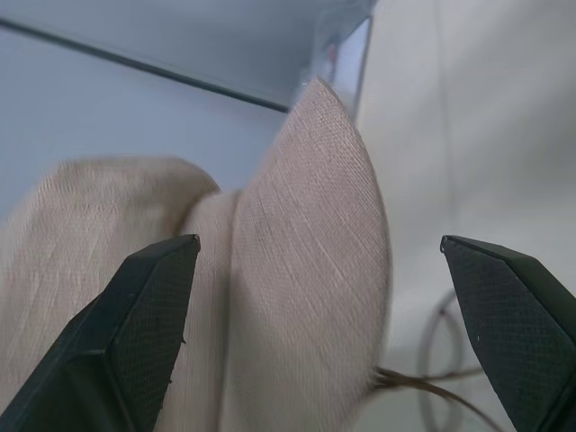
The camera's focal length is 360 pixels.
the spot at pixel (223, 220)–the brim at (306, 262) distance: 45 millimetres.
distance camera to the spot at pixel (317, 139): 103 millimetres.
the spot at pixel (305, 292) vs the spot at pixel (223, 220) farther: The spot at pixel (223, 220).
